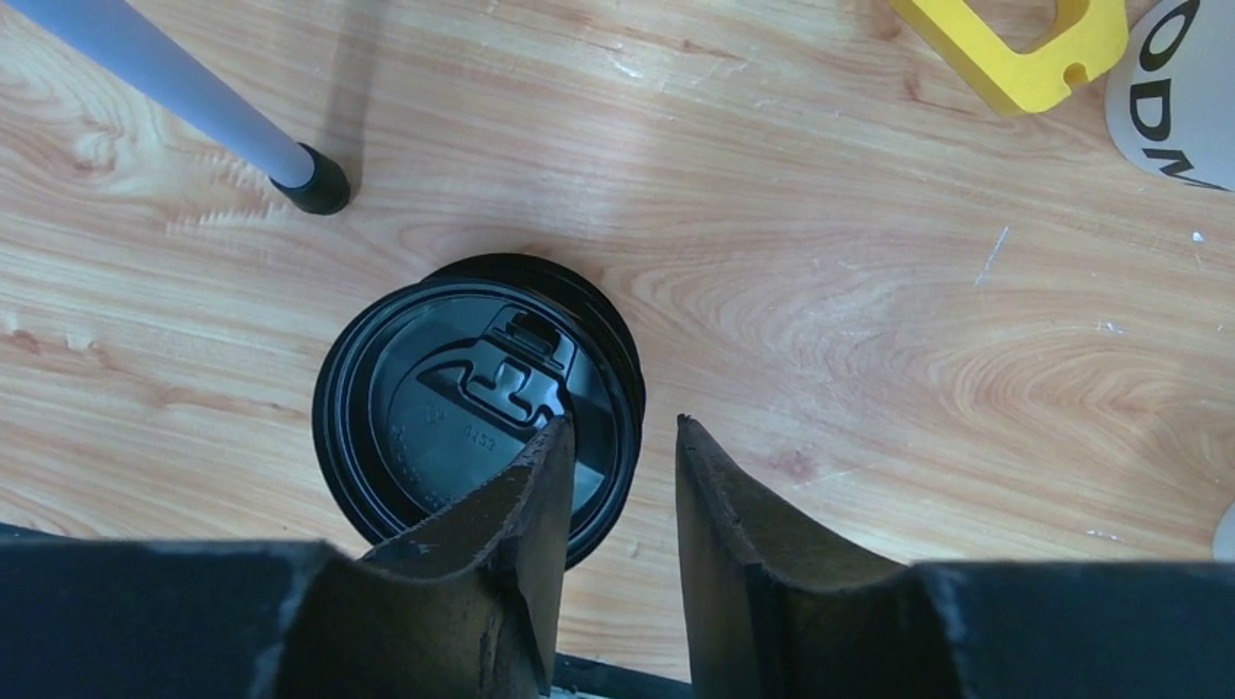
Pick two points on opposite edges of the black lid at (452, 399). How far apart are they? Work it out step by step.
Real span ≈ 9.1 cm
Endpoints: (318, 382), (641, 423)
Span in the image = √((641 - 318)² + (423 - 382)²) = 326 px
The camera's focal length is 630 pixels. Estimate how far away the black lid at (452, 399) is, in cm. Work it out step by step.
Distance = focal length × real span / span in the image = 630 × 9.1 / 326 = 17.6 cm
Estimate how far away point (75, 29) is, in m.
0.112
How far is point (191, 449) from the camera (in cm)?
25.5
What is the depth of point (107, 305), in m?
0.238
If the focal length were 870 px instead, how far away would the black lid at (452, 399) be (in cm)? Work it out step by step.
Distance = focal length × real span / span in the image = 870 × 9.1 / 326 = 24.3 cm
